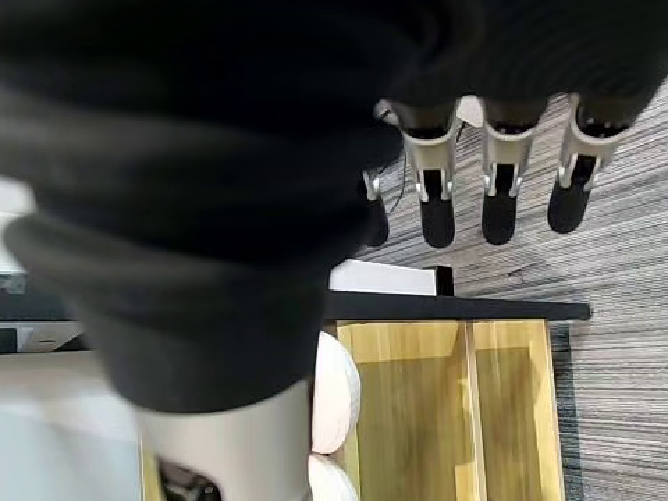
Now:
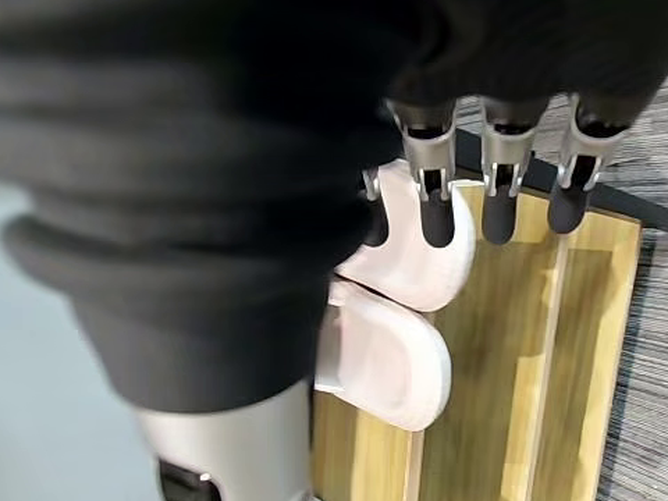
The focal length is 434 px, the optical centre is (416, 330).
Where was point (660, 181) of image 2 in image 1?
[558, 278]
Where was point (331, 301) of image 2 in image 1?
hidden
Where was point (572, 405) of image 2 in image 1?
[529, 499]
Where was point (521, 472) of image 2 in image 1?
out of view
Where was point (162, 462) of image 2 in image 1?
on the gripper
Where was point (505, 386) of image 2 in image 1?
[450, 496]
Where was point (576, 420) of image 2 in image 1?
out of view
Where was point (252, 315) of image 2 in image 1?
on the gripper
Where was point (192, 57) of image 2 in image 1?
on the gripper
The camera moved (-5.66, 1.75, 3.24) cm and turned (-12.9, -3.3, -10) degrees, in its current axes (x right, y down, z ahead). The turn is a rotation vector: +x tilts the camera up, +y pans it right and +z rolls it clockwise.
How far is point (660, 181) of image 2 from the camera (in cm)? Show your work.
In image 1: (558, 278)
Lens distortion: small
With the camera's turn undone = (558, 278) rotated by (12.9, 3.3, 10) degrees = (610, 203)
Shift in x = 610 - 660 = -50 px
Pixels from centre = 610 - 416 = 194 px
Depth = (focal length · move right - pixels from centre · move ahead) / shift = (434 · (-5.66) - 194 · 3.24) / (-50) = (-2456.44 - 628.56) / (-50) = -3085 / (-50) = 61.7 cm
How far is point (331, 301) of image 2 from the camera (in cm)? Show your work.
In image 1: hidden, so can't triangulate
Estimated depth ≈ 36.3 cm
